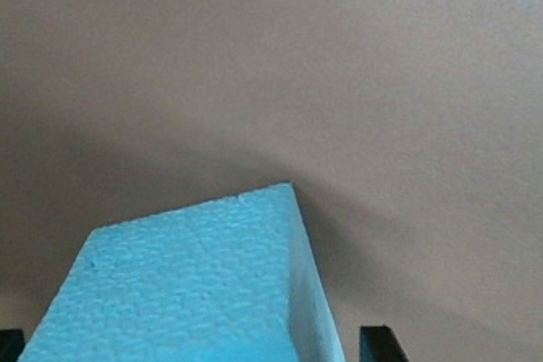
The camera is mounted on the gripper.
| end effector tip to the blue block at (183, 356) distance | 6 cm |
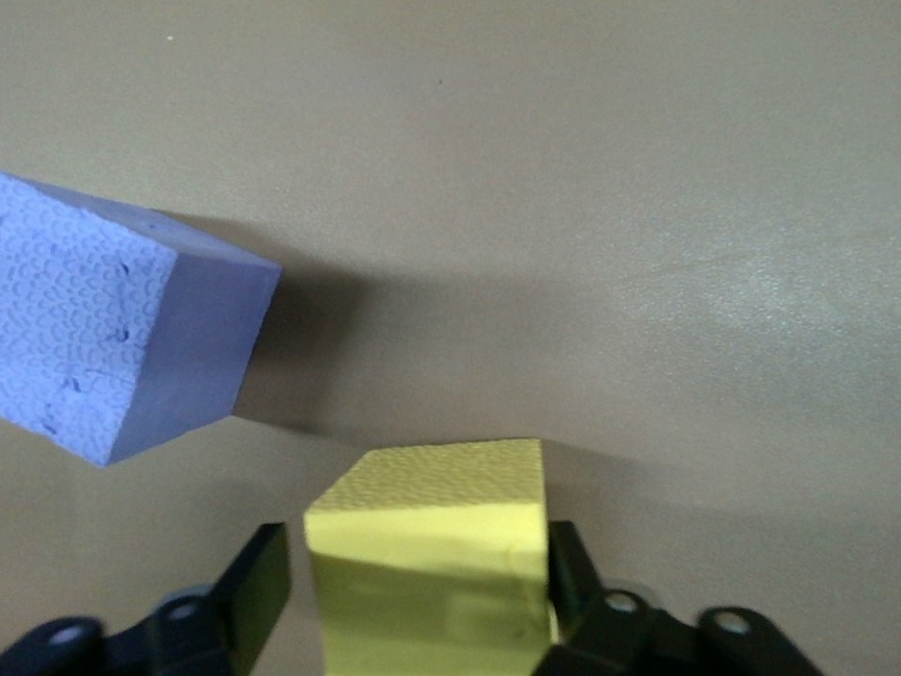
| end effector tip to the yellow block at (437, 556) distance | 4 cm |
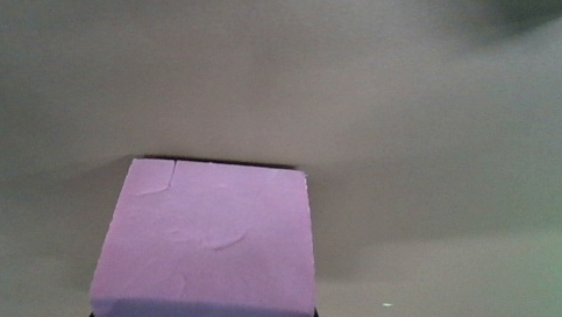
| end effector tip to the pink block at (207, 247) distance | 5 cm |
